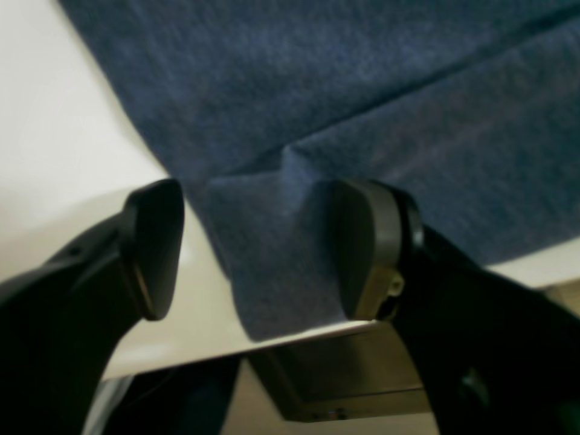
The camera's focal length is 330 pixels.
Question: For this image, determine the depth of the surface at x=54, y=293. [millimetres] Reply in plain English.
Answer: Around 62 millimeters.

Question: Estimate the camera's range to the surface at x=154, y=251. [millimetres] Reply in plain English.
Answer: The depth is 88 millimeters.

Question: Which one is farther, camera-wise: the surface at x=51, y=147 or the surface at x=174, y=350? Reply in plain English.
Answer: That would be the surface at x=174, y=350.

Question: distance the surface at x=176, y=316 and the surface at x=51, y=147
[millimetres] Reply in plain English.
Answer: ~103 millimeters

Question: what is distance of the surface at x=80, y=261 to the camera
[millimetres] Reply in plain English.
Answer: Close to 70 millimeters.

